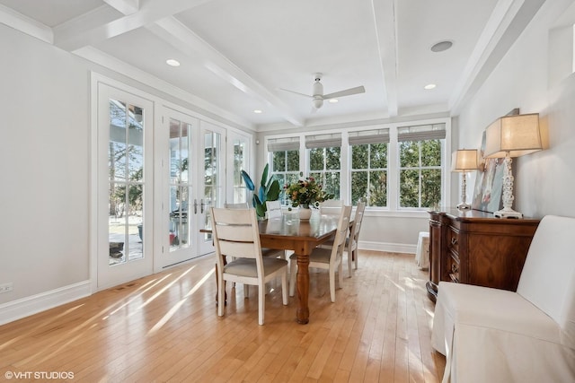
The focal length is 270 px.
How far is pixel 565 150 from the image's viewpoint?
1745 mm

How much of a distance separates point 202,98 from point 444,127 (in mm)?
4278

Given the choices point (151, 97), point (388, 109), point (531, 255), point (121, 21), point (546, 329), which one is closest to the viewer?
point (546, 329)

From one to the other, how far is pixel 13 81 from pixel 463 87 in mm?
5005

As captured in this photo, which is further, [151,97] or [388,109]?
[388,109]

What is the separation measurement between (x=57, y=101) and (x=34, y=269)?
5.38 feet

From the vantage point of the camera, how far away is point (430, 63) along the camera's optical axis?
3.28 meters

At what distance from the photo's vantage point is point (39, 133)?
257 cm

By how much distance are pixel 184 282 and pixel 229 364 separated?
1.85 m

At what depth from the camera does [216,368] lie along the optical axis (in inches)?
67.5

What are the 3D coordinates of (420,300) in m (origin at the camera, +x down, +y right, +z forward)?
(1.14, 1.39, 2.80)

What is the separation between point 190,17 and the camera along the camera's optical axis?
2426 millimetres

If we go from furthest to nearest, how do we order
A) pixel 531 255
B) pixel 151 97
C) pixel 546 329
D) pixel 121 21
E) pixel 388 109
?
pixel 388 109
pixel 151 97
pixel 121 21
pixel 531 255
pixel 546 329

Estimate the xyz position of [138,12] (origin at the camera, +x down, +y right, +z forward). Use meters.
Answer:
(-1.42, -1.18, 2.14)

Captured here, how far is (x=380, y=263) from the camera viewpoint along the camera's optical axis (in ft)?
14.0

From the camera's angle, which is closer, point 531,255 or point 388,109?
point 531,255

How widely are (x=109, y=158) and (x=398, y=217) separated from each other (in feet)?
15.5

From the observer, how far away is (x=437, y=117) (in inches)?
192

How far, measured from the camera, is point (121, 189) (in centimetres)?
335

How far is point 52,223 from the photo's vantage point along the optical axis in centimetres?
265

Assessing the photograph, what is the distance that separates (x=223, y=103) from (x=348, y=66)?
2367mm

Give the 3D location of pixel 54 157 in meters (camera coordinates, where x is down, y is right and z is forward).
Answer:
(-0.34, -2.31, 2.68)

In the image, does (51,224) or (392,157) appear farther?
(392,157)
